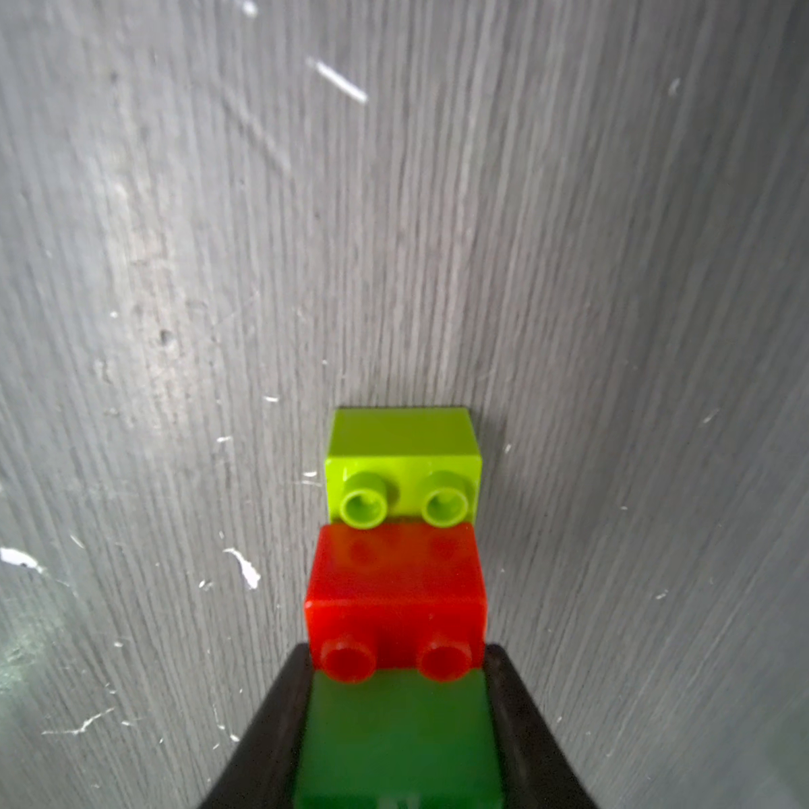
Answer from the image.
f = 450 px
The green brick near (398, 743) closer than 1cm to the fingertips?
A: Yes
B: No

B

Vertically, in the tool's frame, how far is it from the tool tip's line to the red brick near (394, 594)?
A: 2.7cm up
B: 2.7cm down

A

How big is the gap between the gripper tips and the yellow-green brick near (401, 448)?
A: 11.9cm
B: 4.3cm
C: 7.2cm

B

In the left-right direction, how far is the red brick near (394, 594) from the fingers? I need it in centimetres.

0.4cm to the left

